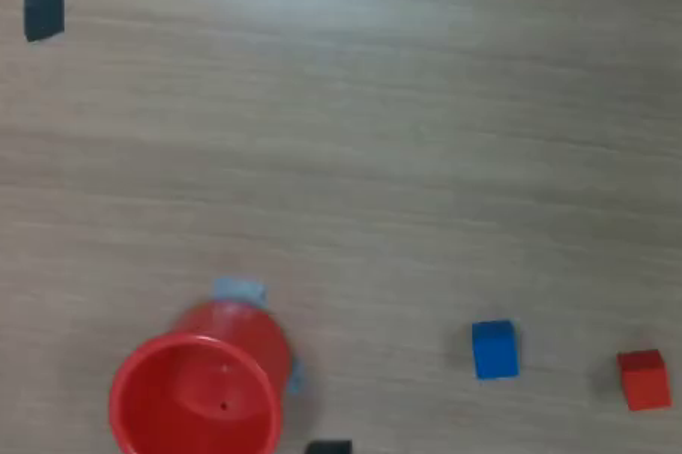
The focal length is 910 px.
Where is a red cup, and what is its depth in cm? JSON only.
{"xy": [195, 394], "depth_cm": 57.5}
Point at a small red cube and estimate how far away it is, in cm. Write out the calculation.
Pixel: (642, 367)
Opposite edges: (640, 352), (649, 408)
Apparent span = √((649 − 640)² + (408 − 352)²) = 57 px
Real span ≈ 3.3 cm
Depth = focal length × real span / apparent span = 910 × 3.3 / 57 = 52.7 cm
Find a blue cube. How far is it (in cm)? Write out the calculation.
Pixel: (495, 337)
Opposite edges: (492, 321), (498, 378)
Apparent span = √((498 − 492)² + (378 − 321)²) = 57 px
Real span ≈ 3.4 cm
Depth = focal length × real span / apparent span = 910 × 3.4 / 57 = 54.3 cm
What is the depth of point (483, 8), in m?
0.522
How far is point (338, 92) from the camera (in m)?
0.536
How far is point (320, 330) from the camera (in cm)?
56.9
